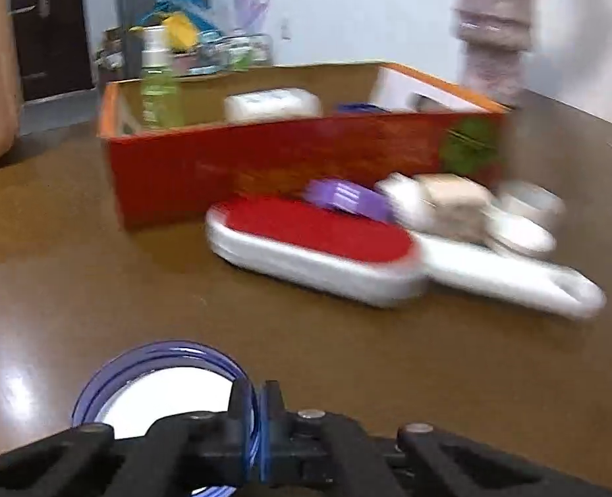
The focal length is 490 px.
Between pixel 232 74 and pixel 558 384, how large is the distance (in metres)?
0.451

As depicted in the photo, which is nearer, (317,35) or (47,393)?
(47,393)

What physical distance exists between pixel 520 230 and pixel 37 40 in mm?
4793

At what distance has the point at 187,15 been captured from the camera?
2.438 metres

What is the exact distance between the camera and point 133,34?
8.914ft

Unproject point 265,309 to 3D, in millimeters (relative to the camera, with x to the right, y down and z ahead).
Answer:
(-22, 33, 266)

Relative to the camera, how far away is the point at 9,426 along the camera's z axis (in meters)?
0.184

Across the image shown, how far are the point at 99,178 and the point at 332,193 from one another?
0.246 meters

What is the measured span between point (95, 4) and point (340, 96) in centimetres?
441.0

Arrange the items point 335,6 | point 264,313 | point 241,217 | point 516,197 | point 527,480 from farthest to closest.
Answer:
point 335,6 → point 516,197 → point 241,217 → point 264,313 → point 527,480

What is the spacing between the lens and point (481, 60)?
27.20 inches

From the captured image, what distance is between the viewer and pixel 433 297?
0.279 m

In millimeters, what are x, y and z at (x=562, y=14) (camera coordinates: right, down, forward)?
(485, -435, 751)

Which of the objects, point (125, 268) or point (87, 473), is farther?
point (125, 268)

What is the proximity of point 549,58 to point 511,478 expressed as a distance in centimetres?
95.2

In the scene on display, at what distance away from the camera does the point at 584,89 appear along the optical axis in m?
0.763

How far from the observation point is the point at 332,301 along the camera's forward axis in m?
0.274

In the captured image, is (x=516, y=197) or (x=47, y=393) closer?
(x=47, y=393)

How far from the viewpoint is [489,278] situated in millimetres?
266

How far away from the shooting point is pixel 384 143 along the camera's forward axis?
0.370 m

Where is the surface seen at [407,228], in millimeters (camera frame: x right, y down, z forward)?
(63, -13, 304)

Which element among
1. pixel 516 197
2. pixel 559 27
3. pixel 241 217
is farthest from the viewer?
pixel 559 27

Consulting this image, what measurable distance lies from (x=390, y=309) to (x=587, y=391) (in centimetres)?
11.9
